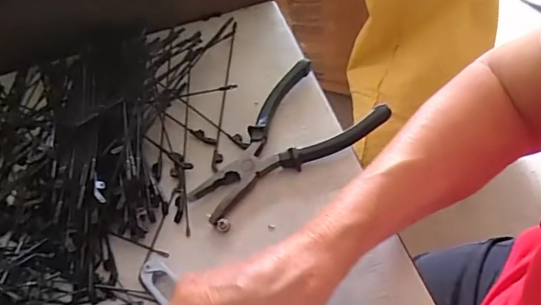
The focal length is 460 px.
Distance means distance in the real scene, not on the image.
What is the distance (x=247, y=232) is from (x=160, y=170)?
0.10 m

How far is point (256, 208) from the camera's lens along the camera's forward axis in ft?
1.20

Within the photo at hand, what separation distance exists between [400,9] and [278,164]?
771mm

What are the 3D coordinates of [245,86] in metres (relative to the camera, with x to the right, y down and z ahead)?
(-0.024, -0.064, 0.447)

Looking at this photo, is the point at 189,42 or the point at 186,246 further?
the point at 189,42

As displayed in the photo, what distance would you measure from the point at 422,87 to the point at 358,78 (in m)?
0.18

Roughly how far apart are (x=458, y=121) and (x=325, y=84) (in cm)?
106.2

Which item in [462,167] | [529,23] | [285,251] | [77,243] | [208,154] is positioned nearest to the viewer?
[285,251]

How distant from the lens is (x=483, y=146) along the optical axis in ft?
1.04

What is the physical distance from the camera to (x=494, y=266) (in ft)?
1.54

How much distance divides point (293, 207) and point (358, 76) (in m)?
0.94

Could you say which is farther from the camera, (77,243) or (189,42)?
(189,42)

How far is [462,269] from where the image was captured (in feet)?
1.58

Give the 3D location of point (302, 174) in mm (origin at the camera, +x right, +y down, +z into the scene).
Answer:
(26, 18, 381)

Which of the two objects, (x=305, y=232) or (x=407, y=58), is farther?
(x=407, y=58)

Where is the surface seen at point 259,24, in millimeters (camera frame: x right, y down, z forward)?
(-13, -144, 517)

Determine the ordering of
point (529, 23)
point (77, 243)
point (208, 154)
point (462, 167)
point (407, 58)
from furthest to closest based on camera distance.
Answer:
point (529, 23) → point (407, 58) → point (208, 154) → point (77, 243) → point (462, 167)

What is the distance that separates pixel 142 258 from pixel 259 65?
0.22 meters

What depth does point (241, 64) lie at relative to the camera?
0.47 meters

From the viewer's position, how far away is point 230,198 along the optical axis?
1.195 feet

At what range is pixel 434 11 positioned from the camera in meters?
1.02

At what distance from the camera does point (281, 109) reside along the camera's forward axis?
0.43 metres

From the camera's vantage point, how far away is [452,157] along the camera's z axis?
0.30m
